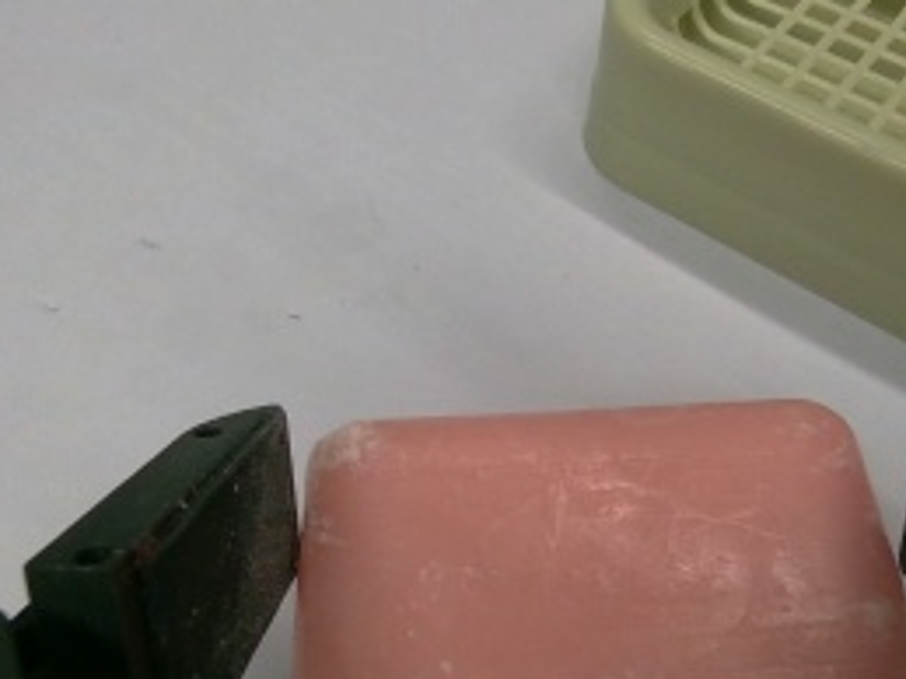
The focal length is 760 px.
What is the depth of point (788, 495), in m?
0.097
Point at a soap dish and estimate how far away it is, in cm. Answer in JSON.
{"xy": [886, 141], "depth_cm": 12.5}
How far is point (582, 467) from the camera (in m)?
0.099
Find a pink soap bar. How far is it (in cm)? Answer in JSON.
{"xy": [606, 649], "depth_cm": 8.8}
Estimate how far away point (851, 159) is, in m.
0.126
